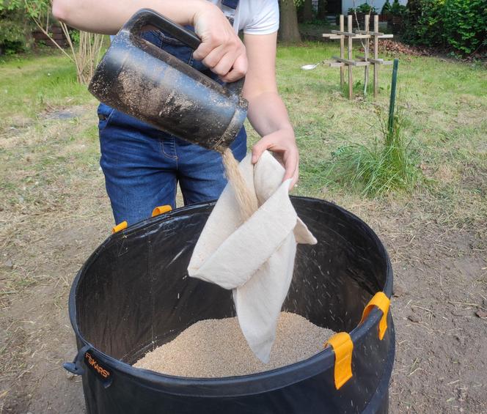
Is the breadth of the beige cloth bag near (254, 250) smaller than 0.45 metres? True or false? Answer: true
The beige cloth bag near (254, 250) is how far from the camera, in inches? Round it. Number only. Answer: 56
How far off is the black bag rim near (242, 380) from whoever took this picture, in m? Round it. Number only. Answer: 1.20
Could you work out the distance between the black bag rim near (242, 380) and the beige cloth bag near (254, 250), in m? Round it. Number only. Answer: 0.30
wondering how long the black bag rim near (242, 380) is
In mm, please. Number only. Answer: 535
